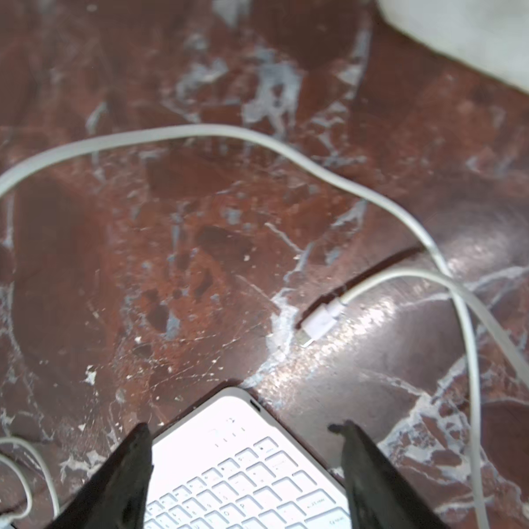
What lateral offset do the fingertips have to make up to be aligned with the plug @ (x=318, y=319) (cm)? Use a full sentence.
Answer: Relative to the jaws, the side-to-side position of the plug @ (x=318, y=319) is 3.4 centimeters to the right.
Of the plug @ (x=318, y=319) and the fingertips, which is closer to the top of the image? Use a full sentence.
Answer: The plug @ (x=318, y=319) is closer to the top edge than the fingertips.
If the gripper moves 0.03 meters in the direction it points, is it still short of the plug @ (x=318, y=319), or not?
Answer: Yes
